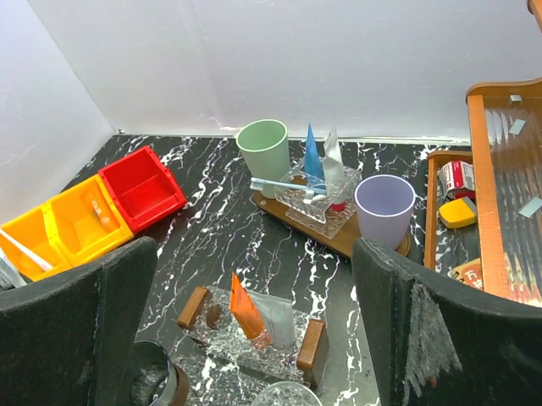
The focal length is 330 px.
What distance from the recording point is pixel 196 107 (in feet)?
2.797

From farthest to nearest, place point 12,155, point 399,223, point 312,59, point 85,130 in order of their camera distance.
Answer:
point 85,130
point 12,155
point 312,59
point 399,223

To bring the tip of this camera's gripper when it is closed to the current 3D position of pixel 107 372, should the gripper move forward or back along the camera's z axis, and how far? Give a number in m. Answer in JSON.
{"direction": "back", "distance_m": 0.048}

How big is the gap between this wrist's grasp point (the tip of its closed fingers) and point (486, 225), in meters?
0.315

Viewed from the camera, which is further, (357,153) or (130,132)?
(130,132)

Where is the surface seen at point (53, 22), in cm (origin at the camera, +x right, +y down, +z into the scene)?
(-52.0, -43.9, 78.6)

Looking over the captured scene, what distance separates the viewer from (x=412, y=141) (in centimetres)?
70.0

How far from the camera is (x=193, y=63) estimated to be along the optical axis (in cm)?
75.9

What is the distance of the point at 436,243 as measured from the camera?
1.726 feet

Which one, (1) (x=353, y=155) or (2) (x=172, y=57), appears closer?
(1) (x=353, y=155)

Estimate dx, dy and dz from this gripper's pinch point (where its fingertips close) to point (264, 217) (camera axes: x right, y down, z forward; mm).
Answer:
(-5, 5, 491)

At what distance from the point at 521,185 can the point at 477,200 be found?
5.9 centimetres

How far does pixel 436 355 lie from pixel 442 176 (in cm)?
58.6

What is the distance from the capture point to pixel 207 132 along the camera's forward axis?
2.891 feet

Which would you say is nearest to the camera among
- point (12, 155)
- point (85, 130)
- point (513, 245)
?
point (513, 245)

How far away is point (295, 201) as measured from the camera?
0.518m

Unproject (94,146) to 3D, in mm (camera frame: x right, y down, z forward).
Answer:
(-506, -170, 944)

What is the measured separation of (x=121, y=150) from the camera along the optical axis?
914mm

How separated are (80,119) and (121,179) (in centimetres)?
30.6

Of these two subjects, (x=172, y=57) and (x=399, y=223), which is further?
(x=172, y=57)

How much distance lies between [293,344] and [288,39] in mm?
561

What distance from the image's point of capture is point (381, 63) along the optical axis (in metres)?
0.639

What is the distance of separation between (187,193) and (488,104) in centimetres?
57.7

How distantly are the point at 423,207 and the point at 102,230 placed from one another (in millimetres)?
640

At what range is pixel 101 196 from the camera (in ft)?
2.267

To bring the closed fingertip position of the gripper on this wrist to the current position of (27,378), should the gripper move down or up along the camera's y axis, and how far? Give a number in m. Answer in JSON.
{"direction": "down", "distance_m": 0.019}

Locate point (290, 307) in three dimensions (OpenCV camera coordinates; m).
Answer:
(0.019, 0.103, 0.337)
